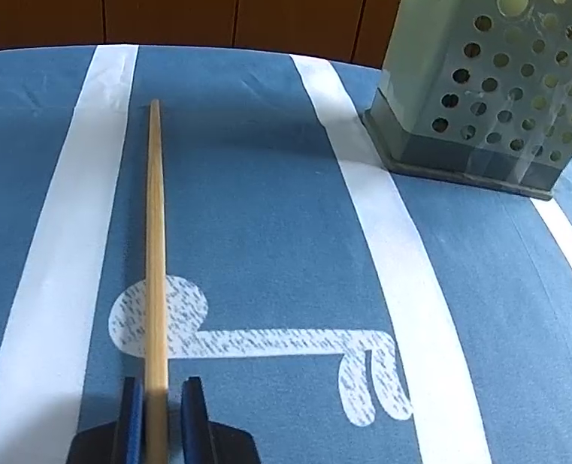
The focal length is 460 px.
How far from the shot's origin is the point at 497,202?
0.803ft

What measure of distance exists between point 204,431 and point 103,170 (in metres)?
0.138

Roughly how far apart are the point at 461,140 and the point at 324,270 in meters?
0.115

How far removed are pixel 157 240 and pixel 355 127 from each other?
14.8 cm

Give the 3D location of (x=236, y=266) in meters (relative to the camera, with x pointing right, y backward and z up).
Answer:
(-0.018, -0.166, -0.013)

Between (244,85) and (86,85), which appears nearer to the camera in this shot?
(86,85)

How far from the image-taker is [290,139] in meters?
0.235

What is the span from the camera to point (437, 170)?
0.241 meters

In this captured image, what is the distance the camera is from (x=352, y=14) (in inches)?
51.35

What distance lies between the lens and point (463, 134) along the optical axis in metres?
0.226

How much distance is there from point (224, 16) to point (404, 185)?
120.1 centimetres

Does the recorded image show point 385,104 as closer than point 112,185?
No

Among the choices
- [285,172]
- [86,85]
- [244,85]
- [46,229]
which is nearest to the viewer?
[46,229]

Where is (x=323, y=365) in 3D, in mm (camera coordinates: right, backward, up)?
(13, -145, -42)

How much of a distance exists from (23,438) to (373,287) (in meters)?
0.132

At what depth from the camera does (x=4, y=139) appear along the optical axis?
0.193m

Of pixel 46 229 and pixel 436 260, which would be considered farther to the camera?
pixel 436 260

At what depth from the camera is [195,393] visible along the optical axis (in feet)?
0.338

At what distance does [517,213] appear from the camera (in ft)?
0.798

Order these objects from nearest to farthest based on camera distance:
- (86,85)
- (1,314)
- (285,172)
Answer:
1. (1,314)
2. (285,172)
3. (86,85)

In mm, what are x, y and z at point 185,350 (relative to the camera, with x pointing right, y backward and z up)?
(-30, -137, -36)

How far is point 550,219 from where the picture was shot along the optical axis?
0.252m

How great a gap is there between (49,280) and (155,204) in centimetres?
5.1
